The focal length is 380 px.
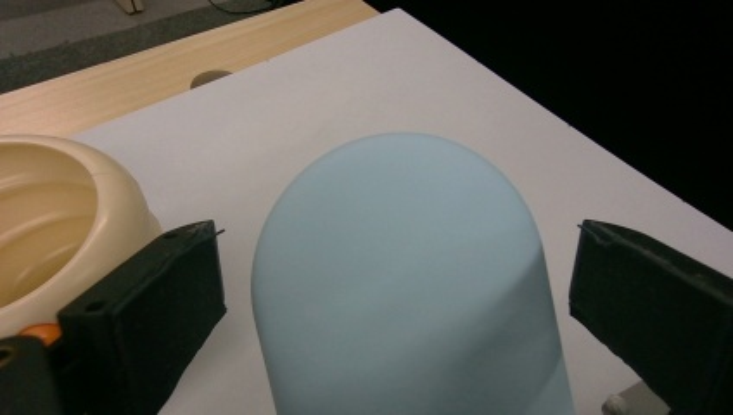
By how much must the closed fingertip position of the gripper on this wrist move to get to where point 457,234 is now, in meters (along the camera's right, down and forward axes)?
(0.011, -0.001, -0.027)

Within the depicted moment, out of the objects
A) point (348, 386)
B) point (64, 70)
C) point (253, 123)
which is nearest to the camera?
point (348, 386)

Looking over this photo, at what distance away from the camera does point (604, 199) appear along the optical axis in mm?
341

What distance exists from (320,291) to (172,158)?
25.7 centimetres

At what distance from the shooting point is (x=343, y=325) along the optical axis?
0.081 meters

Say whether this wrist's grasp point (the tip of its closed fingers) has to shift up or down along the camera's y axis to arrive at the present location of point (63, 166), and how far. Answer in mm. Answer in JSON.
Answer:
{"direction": "up", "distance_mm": 27}

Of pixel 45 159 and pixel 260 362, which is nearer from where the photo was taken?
pixel 45 159

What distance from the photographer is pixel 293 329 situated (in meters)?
0.081

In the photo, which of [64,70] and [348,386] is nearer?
[348,386]

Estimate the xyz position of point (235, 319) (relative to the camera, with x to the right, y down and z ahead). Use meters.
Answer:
(-0.081, 0.069, 0.232)

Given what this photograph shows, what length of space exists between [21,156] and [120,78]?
0.751 ft

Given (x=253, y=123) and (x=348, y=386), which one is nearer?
(x=348, y=386)

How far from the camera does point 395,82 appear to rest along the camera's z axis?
0.389m

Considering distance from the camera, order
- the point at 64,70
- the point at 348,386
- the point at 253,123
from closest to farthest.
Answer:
the point at 348,386, the point at 253,123, the point at 64,70

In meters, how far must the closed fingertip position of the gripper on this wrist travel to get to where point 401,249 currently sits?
0.029

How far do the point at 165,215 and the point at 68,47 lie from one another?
1441 mm

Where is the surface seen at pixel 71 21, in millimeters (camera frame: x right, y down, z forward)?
(-1063, -671, 1341)

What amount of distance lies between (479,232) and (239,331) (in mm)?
188

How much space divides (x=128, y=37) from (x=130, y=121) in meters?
1.356

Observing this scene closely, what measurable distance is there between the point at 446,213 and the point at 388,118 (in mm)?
283

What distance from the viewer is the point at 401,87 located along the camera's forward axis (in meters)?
0.386

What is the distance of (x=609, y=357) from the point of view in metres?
0.260

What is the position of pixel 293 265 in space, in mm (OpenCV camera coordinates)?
(-16, 13, 83)

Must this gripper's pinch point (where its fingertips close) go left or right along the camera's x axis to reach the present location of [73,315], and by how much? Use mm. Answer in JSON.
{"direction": "left", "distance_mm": 53}

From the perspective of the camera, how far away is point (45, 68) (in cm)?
119.8

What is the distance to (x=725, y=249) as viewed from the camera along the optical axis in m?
0.327

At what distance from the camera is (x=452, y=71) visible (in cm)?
41.4
